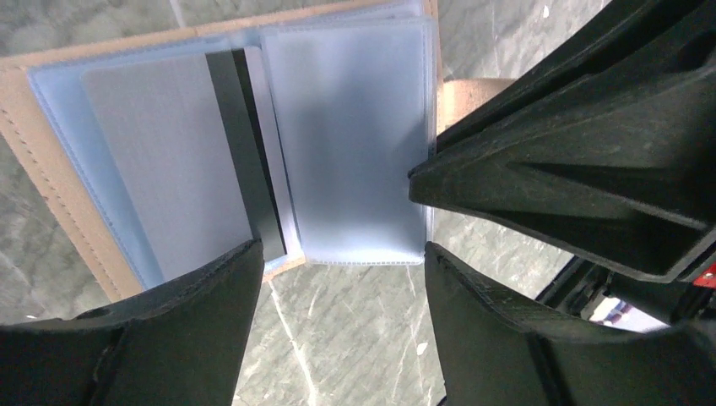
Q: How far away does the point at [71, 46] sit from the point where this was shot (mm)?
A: 105 millimetres.
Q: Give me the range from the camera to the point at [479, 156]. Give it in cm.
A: 10.9 centimetres.
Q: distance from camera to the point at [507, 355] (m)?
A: 0.067 metres.
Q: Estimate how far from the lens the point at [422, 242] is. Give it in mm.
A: 149 millimetres.
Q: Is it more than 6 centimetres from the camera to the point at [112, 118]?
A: Yes.
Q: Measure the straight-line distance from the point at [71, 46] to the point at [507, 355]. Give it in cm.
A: 14.0 centimetres.
